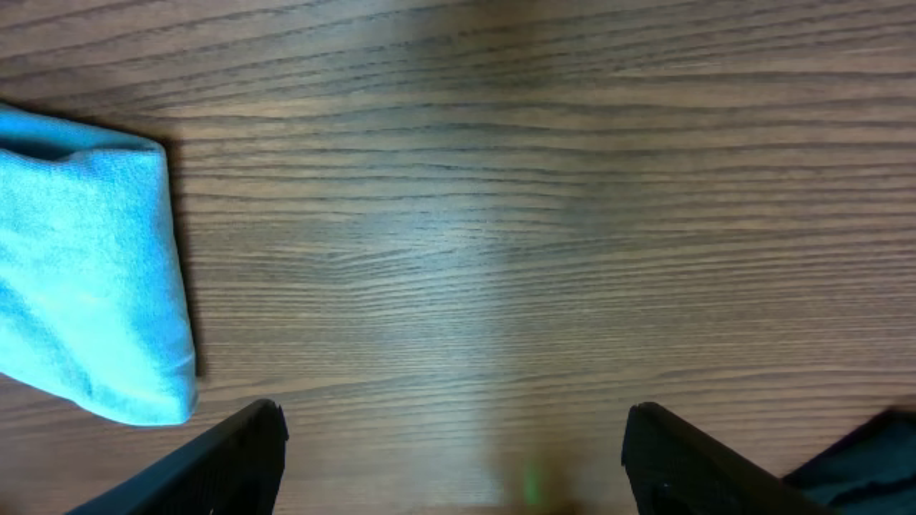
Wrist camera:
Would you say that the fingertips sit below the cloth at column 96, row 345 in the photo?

yes

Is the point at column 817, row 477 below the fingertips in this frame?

yes

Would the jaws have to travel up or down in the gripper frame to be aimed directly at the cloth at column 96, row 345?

down

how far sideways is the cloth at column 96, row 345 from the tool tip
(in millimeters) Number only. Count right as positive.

-167

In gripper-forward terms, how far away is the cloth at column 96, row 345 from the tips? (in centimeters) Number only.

10.4

